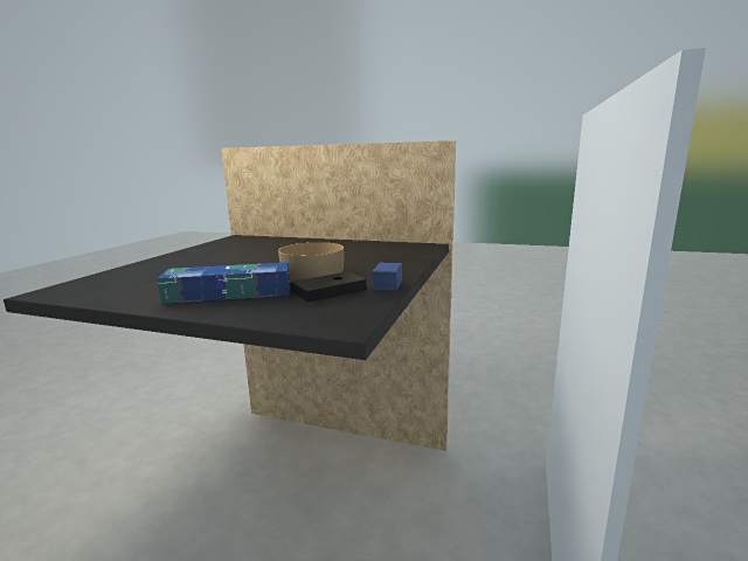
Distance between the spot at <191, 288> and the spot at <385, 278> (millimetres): 385
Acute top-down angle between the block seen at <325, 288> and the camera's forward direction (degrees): 57
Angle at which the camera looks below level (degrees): 16
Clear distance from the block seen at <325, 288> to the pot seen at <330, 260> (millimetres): 14
